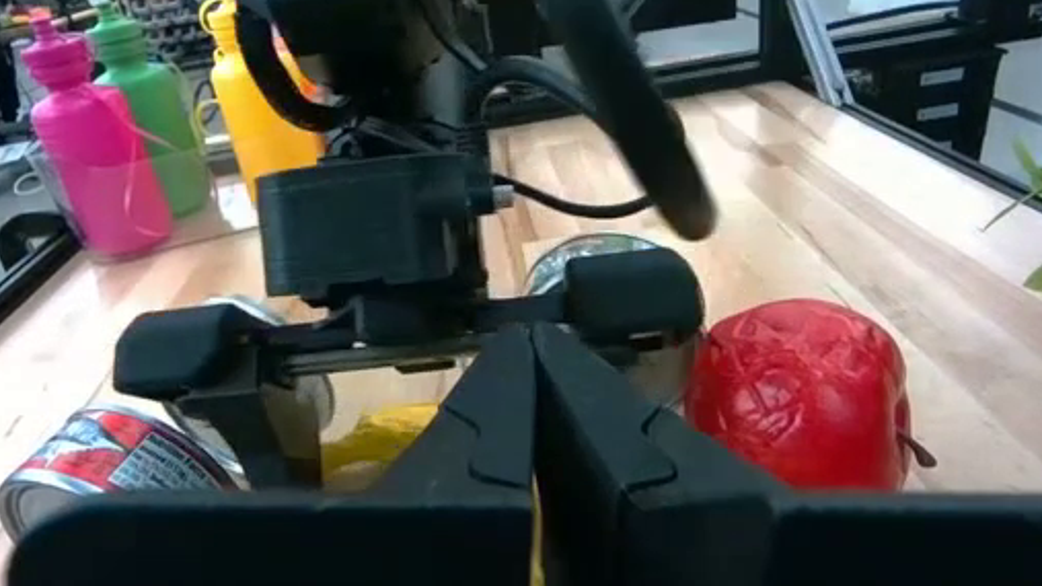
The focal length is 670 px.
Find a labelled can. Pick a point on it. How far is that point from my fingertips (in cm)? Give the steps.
Where the fingertips would meet: at (532, 349), depth ~ 11.0 cm
Labelled can: at (116, 461), depth ~ 21.1 cm
Forward = object depth - fingertip depth = 21.1 - 11.0 = 10.1 cm
Right of the fingertips ~ -12.3 cm
Down from the fingertips ~ 5.4 cm
Straight-line distance = sqrt(forward**2 + right**2 + down**2) = sqrt(10.1**2 + (-12.3)**2 + 5.4**2) = 16.8 cm
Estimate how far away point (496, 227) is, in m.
0.517
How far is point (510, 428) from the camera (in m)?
0.070
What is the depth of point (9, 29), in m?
3.763
